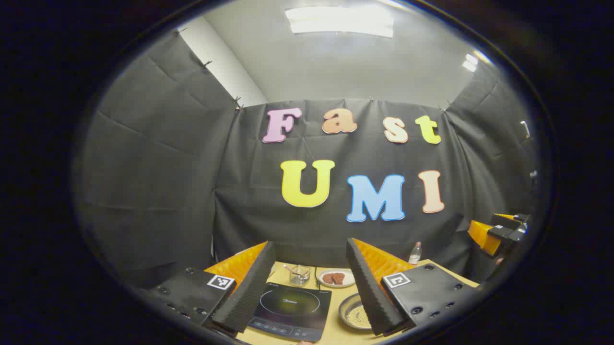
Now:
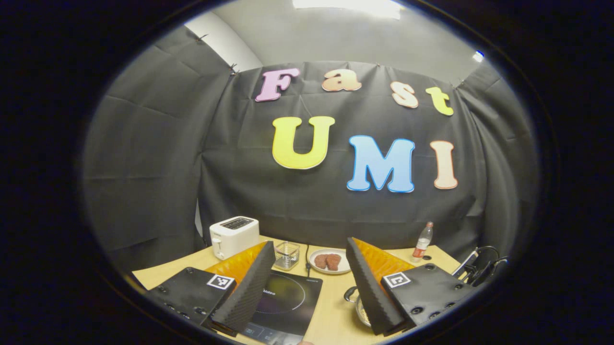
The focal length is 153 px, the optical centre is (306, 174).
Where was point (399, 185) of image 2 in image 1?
[391, 214]
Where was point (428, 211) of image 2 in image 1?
[418, 232]
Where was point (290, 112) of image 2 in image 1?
[295, 154]
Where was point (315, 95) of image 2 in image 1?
[317, 137]
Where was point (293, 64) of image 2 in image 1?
[294, 103]
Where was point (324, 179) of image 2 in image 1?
[327, 213]
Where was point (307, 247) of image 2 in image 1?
[315, 268]
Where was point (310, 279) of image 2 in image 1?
[321, 291]
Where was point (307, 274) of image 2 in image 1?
[318, 288]
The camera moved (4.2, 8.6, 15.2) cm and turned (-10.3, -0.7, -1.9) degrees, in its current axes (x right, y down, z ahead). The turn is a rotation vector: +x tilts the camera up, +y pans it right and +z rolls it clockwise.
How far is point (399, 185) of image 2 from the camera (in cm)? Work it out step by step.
In image 1: (391, 214)
Lens distortion: too large to triangulate
Estimated depth ≈ 70.4 cm
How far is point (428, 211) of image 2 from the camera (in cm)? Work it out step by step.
In image 1: (418, 232)
Lens distortion: too large to triangulate
Estimated depth ≈ 63.8 cm
